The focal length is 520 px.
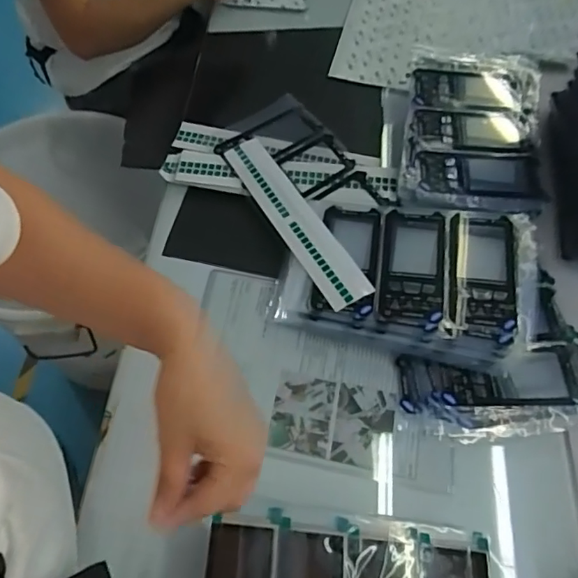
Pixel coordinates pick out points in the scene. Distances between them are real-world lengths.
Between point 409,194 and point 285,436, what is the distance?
34.4 centimetres

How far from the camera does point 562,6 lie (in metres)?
0.93

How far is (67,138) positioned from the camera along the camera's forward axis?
1.18 m

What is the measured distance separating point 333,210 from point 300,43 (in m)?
0.55

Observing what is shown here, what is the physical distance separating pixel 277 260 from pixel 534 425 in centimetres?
33.9

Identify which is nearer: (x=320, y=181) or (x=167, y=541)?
(x=167, y=541)

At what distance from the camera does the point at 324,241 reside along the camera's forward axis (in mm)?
632

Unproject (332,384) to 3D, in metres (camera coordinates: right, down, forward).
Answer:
(0.048, 0.109, 0.587)

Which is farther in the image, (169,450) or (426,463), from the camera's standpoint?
(426,463)

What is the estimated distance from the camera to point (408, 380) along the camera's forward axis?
1.926 feet

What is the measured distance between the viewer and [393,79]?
848mm

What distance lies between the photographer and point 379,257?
2.042ft

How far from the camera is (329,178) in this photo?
0.72 meters

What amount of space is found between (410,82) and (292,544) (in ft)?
2.29

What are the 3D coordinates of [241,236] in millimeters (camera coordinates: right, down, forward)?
(-65, -67, 681)

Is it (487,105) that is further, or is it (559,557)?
(487,105)

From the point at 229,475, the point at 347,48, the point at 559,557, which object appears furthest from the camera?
the point at 347,48

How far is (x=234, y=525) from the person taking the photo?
41.6 cm

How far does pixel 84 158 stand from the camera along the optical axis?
1188 mm

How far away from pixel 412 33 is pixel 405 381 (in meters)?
0.62

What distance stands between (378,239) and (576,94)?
0.38 m

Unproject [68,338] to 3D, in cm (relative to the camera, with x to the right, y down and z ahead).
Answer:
(-39.2, 9.0, 88.2)

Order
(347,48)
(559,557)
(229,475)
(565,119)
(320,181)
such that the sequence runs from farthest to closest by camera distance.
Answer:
(347,48) → (565,119) → (320,181) → (559,557) → (229,475)
